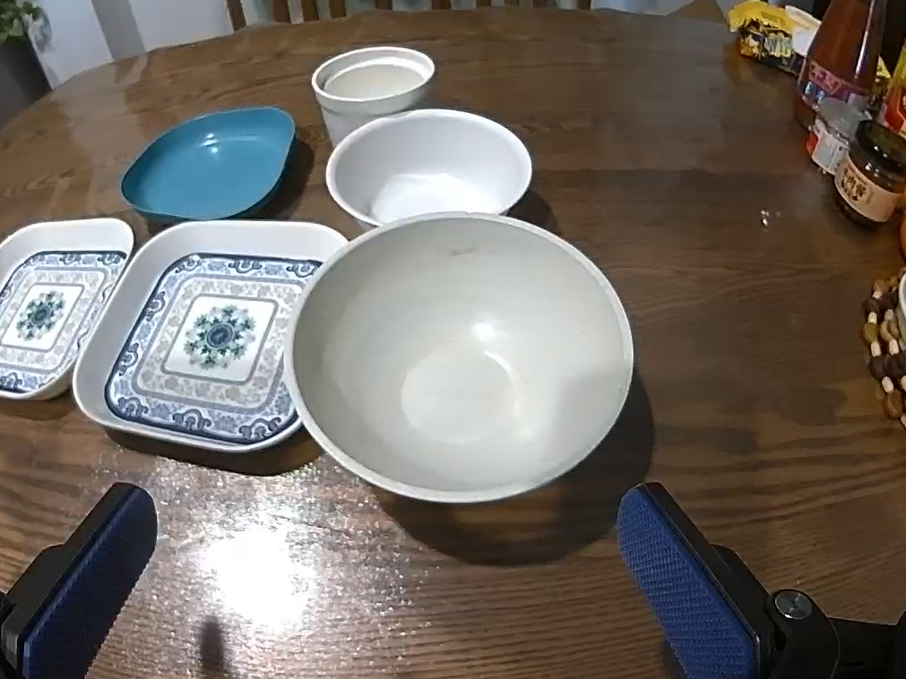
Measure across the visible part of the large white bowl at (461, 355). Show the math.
True span ≈ 13.8 cm
Edge pixels: (285, 366), (634, 349)
Span in the image = √((634 - 285)² + (366 - 349)²) = 349 px
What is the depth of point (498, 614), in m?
0.198
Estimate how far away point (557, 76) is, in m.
0.442
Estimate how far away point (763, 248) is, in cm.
30.2
